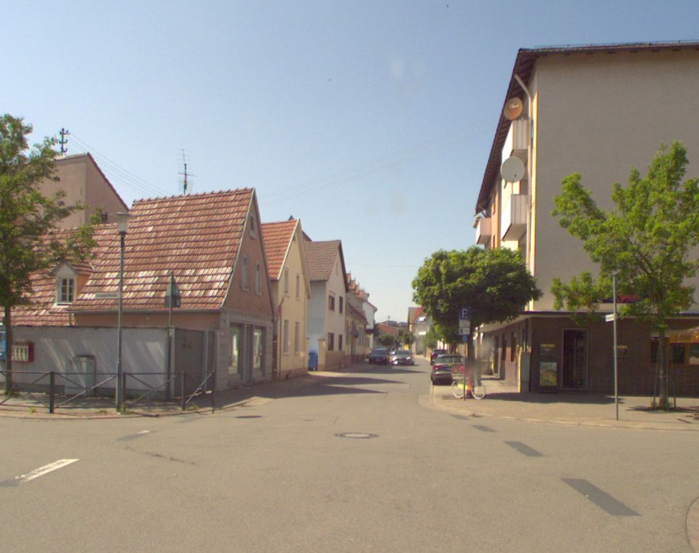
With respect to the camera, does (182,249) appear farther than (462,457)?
Yes

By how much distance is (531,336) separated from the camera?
22614 millimetres

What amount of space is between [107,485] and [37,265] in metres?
13.9

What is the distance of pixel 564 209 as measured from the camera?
18.0 meters

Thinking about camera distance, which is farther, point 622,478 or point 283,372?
point 283,372

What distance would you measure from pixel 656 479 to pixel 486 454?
89.6 inches

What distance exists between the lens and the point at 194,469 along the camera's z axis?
7275mm

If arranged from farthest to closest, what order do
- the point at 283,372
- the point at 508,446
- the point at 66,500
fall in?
the point at 283,372, the point at 508,446, the point at 66,500

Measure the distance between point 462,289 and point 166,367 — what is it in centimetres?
922

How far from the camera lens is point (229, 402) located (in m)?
17.8

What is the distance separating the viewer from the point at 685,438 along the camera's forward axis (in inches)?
441

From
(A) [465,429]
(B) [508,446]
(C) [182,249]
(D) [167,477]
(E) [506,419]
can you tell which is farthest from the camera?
(C) [182,249]

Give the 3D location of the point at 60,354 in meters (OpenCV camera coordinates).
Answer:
(-8.32, 2.25, 17.93)

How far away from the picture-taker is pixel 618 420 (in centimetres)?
1477

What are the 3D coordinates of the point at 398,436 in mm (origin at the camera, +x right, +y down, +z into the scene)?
(846, 2711, 10488)

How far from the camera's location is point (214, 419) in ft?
43.8

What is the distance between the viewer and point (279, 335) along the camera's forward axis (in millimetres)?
28606

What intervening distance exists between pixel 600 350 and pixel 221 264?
45.3ft

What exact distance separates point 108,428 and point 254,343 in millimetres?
13486

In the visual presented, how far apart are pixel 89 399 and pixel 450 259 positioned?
12013 millimetres

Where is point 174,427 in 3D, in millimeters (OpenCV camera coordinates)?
(-3294, 2828, 11576)

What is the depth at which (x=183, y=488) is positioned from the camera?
641 cm

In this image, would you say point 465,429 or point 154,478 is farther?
point 465,429
